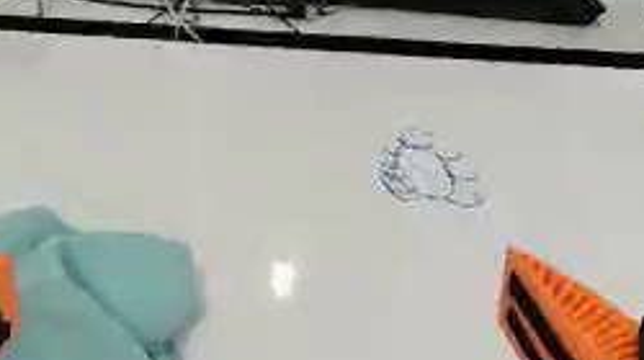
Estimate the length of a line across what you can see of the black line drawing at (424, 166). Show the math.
True size ≈ 6.9 cm
Edges: (379, 162), (469, 171)
Size in the image = √((469 - 379)² + (171 - 162)²) = 90 px
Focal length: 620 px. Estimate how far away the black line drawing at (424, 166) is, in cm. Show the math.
Depth = focal length × true size / size in the image = 620 × 6.9 / 90 = 47.5 cm
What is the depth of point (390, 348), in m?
0.347
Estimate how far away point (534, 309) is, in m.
0.158
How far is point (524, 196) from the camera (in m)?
0.454
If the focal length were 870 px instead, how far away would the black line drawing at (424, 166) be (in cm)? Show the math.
Depth = focal length × true size / size in the image = 870 × 6.9 / 90 = 66.7 cm
